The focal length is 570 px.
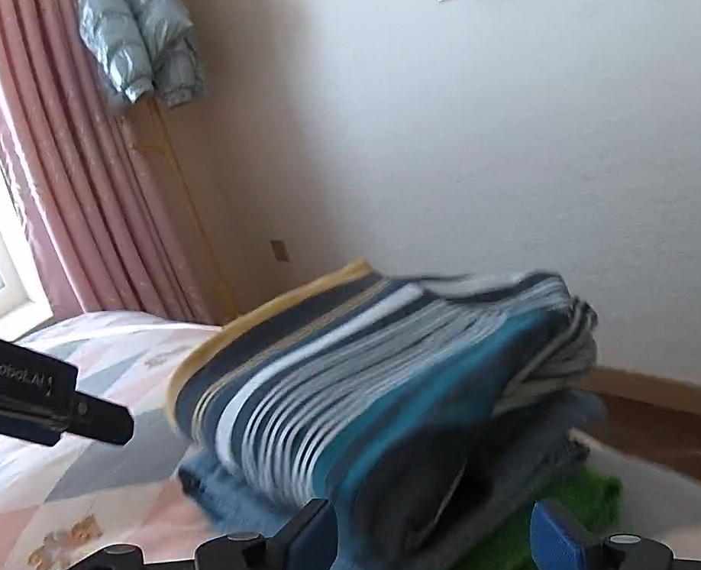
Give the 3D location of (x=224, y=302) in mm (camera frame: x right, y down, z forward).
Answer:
(-522, 63, 2342)

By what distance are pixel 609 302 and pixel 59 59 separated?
1.822m

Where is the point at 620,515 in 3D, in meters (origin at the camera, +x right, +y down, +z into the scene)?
(0.167, 0.140, 0.306)

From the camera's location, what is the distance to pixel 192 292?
2143mm

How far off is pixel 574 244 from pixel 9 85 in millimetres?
1796

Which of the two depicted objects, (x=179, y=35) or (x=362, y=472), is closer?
(x=362, y=472)

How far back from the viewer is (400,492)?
9.25 inches

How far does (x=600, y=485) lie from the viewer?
0.308m

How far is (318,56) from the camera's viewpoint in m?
1.512

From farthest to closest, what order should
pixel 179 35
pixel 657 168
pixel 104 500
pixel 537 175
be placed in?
pixel 179 35 → pixel 537 175 → pixel 657 168 → pixel 104 500

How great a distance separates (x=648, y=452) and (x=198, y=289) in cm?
168.9

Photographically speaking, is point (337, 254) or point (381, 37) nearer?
point (381, 37)

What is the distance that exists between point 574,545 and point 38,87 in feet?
6.734

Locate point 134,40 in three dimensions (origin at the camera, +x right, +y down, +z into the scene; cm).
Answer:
(-66.5, -75.7, 153.9)

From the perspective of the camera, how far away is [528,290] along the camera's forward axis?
348 mm

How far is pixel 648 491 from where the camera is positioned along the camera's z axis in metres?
0.320

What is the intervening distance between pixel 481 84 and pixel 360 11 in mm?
396

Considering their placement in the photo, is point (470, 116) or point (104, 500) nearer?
point (104, 500)

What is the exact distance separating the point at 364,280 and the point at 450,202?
3.325 feet

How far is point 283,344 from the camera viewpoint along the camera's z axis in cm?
38.1

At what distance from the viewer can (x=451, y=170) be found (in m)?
1.363

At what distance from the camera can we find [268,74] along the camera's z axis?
169.2 cm

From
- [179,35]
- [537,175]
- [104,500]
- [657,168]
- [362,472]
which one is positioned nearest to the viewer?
[362,472]
